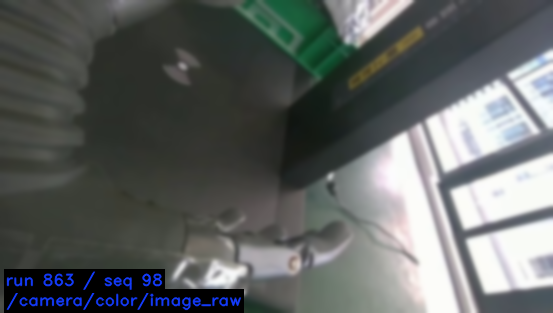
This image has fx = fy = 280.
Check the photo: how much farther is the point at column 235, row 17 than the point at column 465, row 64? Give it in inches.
Approximately 9.5 inches.
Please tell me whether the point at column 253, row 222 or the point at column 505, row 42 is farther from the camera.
I'd go with the point at column 253, row 222.
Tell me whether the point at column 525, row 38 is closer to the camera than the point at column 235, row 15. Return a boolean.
True
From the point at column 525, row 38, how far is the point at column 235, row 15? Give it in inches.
My estimate is 15.3 inches.
